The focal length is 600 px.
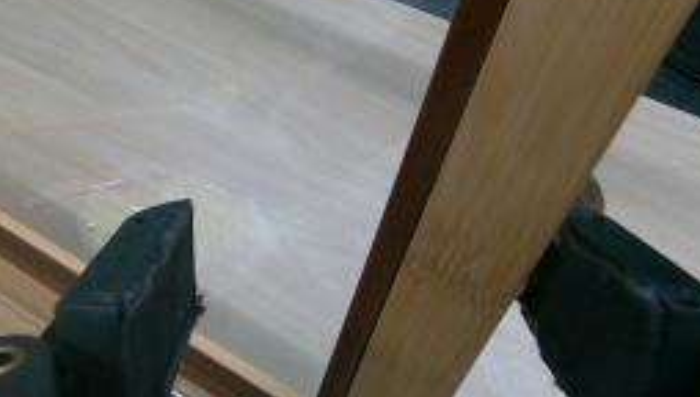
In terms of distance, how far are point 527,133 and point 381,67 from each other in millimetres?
263

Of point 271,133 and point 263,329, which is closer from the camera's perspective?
point 263,329

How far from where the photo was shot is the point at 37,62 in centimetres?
31.9

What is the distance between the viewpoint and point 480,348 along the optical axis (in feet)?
0.338

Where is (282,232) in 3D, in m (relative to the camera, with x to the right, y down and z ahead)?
(-0.031, 0.016, 0.273)

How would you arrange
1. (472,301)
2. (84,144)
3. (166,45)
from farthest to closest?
(166,45) → (84,144) → (472,301)

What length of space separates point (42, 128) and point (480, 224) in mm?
275

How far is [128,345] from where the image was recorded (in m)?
0.064

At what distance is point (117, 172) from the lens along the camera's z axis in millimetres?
285

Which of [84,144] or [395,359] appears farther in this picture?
[84,144]

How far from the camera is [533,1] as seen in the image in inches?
2.78

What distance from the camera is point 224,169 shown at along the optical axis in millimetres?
289

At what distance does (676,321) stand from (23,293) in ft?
0.537

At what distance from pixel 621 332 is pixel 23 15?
36.7cm

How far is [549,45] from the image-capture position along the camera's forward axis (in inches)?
2.85

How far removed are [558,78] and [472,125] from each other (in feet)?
0.041

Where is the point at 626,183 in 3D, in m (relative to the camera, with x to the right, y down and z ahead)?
(0.134, -0.007, 0.299)

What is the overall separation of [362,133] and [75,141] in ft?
0.475

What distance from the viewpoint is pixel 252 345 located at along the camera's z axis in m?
0.244

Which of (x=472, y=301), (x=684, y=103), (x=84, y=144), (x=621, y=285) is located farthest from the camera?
(x=684, y=103)

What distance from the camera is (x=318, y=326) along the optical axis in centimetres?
25.1

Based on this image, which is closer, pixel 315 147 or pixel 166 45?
pixel 315 147

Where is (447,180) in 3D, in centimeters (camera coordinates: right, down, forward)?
(1.4, -0.3, 8.7)
